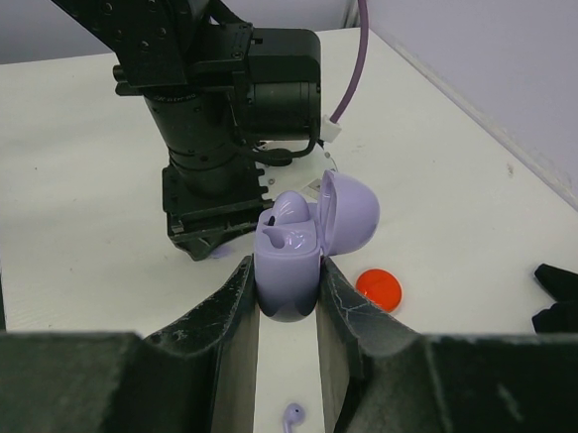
**Give the 3D distance separating the point at 91,36 and the point at 34,317.**
0.498 metres

**From where the camera sits, does the point at 235,375 lie nearer than the point at 332,181? Return a boolean.**
True

**So how far away from us is the point at 557,69 in this picture?**
0.527 metres

